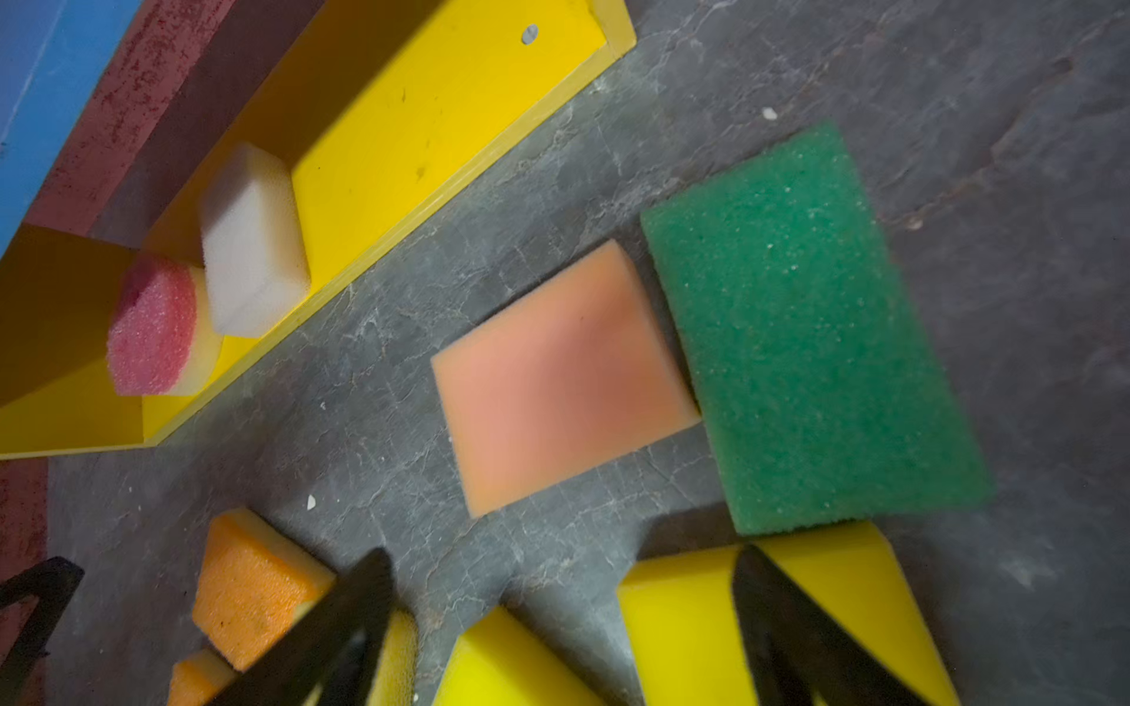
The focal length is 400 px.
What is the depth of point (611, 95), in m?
0.19
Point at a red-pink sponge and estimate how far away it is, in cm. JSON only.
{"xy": [162, 346], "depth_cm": 28.4}
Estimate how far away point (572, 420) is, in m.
0.15
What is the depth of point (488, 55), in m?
0.21
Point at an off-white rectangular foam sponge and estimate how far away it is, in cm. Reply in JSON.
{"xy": [256, 273], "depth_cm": 24.8}
